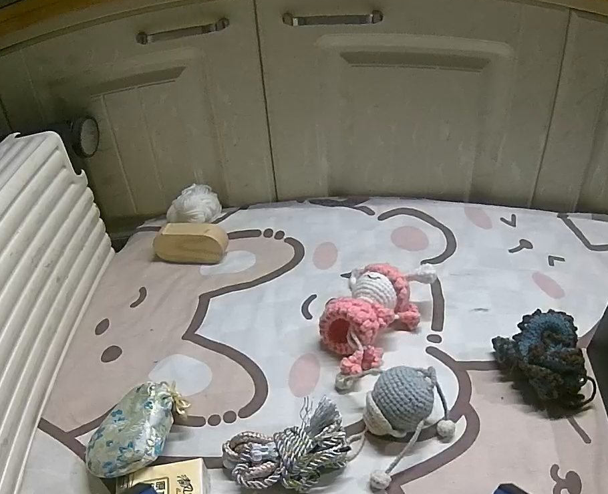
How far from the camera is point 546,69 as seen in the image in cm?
51.7

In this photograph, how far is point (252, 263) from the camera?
57.8cm

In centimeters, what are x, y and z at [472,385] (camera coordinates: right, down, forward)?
(14.6, 11.6, 40.5)

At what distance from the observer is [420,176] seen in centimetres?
63.5

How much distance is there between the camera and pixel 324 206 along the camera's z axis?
64.7cm

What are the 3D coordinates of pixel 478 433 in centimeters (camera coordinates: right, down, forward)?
(14.1, 14.6, 36.6)

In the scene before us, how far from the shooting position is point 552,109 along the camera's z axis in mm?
547

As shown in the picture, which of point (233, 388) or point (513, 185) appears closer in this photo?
point (233, 388)

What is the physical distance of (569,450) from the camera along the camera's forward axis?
344mm

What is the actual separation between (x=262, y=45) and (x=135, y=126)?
0.192 m

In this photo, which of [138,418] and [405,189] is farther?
[405,189]

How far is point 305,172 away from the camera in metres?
0.646

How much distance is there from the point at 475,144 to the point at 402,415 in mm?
378

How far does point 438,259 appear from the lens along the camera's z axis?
0.549 m

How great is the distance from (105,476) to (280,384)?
0.176 meters

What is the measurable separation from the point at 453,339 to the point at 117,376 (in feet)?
1.078

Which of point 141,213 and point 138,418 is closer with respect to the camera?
point 138,418

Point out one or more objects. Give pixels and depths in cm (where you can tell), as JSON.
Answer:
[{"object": "pink crochet doll", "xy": [365, 315]}, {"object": "wooden block", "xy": [188, 241], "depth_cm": 58.6}, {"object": "floral pouch", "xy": [131, 432], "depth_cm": 35.6}, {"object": "white yarn ball", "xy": [192, 201], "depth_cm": 62.9}]
